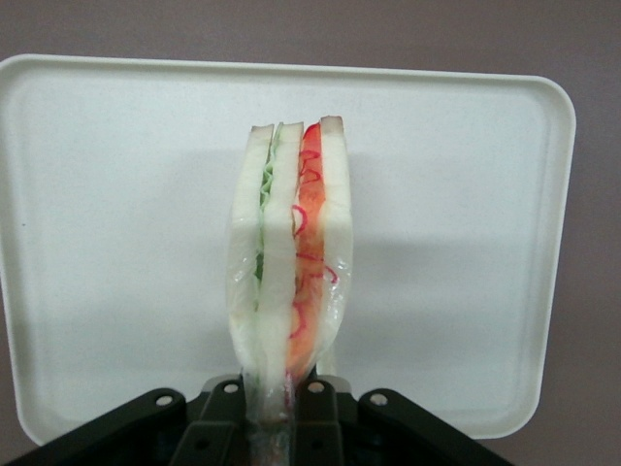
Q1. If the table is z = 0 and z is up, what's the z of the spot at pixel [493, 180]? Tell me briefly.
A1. Relative to the table, the height of the spot at pixel [493, 180] is 0.0 cm.

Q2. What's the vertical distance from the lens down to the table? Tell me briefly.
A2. The lens's height over the table is 26.1 cm.

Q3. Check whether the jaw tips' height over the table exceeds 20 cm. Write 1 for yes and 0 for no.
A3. 0

